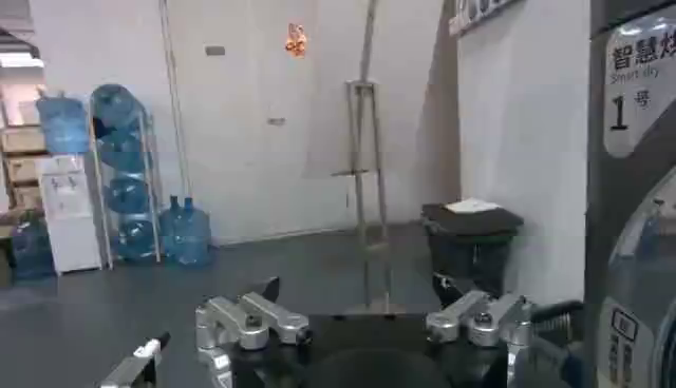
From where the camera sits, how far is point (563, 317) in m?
1.26

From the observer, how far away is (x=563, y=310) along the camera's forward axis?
1.25 metres

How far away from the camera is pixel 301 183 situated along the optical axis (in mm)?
3092
